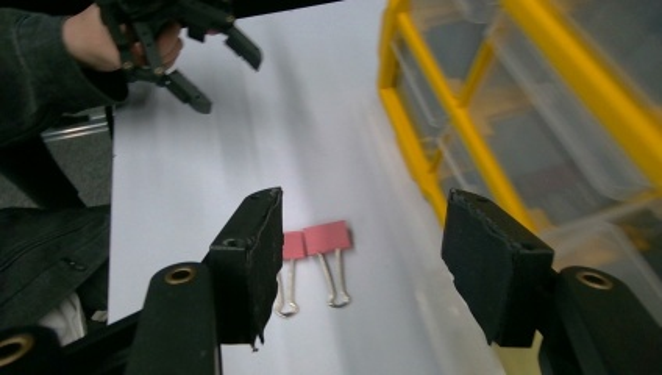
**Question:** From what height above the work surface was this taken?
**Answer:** around 12.5 inches

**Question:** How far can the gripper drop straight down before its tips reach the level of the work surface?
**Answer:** around 8.5 inches

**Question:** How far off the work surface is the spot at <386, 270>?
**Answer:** around 0.0 inches

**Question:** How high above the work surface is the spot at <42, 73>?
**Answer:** around 3.7 inches

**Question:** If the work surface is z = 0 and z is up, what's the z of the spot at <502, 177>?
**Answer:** around 4.8 inches

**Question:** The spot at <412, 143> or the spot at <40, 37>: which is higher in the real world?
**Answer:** the spot at <40, 37>

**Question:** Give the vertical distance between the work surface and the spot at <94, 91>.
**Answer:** around 2.7 inches

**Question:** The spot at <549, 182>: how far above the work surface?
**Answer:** around 6.0 inches

